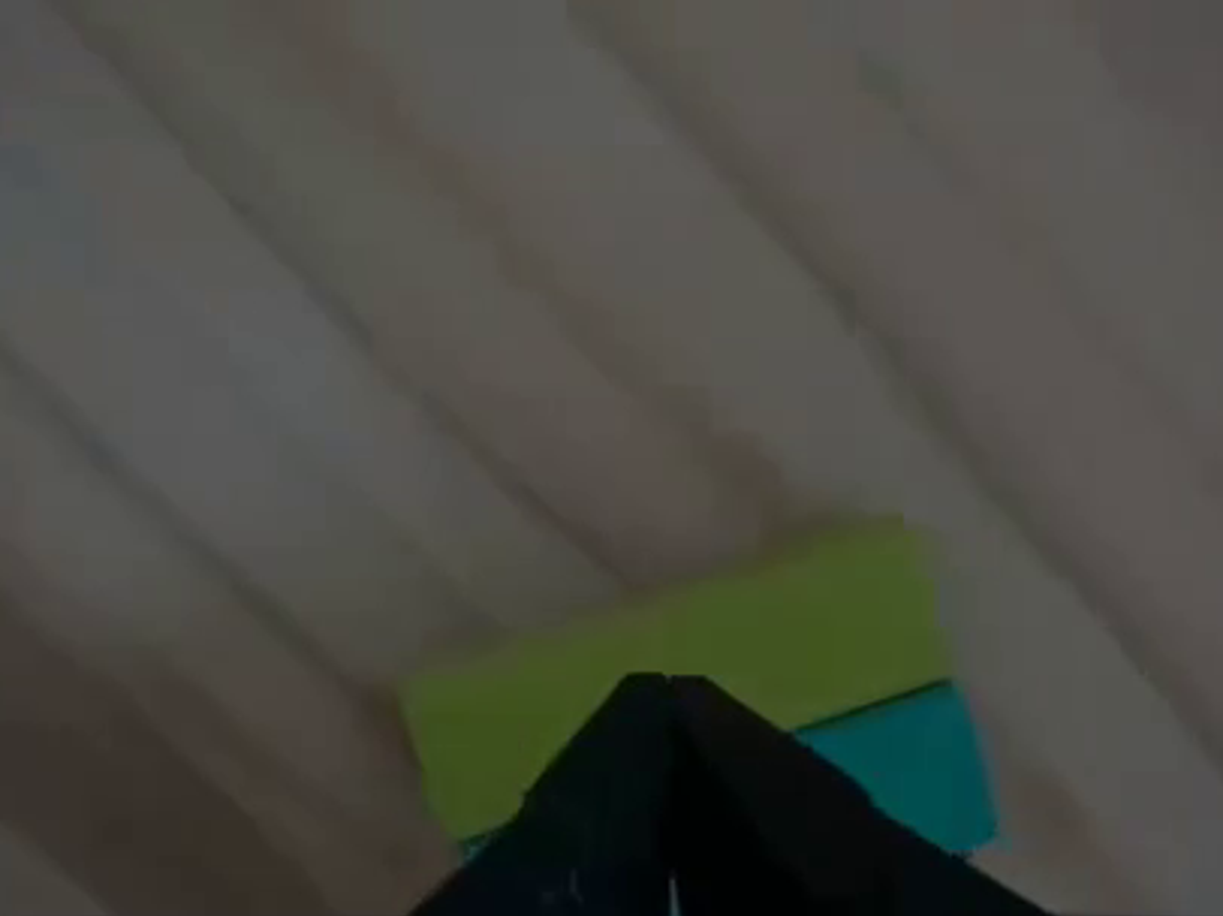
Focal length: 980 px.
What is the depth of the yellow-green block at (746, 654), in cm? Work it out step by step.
Physical span ≈ 7.5 cm
Edges: (423, 762), (931, 593)
Apparent span = √((931 - 423)² + (762 - 593)²) = 535 px
Distance = focal length × physical span / apparent span = 980 × 7.5 / 535 = 13.7 cm
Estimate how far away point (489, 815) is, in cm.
13.2
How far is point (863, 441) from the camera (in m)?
0.151
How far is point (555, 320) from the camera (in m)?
0.145
